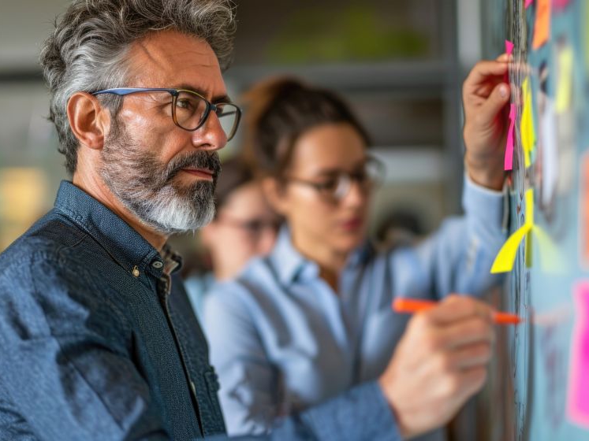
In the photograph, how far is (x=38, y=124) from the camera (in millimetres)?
2672

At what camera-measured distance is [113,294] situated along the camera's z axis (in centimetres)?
80

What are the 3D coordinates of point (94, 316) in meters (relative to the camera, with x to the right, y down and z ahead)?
(-0.17, 0.08, 0.72)

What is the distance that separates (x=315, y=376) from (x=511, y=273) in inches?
21.6

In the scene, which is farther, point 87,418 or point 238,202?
point 238,202

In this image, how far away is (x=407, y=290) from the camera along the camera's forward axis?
155cm

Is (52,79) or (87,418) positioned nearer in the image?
(87,418)

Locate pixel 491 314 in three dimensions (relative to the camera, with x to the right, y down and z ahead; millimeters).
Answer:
(267, 128, 1122)

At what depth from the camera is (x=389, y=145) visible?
2.81 m

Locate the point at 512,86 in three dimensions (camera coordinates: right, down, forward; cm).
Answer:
(23, -14, 89)

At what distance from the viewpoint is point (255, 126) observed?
1649 mm

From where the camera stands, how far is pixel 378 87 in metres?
2.39

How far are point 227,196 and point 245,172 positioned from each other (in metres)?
0.08

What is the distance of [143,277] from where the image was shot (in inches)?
35.7

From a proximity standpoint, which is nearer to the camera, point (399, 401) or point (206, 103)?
point (206, 103)

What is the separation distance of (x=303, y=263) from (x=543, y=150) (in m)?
0.90

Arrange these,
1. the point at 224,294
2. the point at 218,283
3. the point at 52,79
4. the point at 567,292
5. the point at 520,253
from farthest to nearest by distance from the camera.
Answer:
the point at 218,283 > the point at 224,294 > the point at 52,79 > the point at 520,253 > the point at 567,292

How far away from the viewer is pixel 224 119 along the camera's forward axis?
99.2 inches

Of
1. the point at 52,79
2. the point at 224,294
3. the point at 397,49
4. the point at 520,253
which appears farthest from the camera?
the point at 397,49

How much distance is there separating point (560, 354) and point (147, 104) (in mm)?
524

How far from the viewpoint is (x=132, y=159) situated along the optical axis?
927 mm

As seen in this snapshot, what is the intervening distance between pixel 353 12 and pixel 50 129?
101 cm

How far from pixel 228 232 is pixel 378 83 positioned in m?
0.64
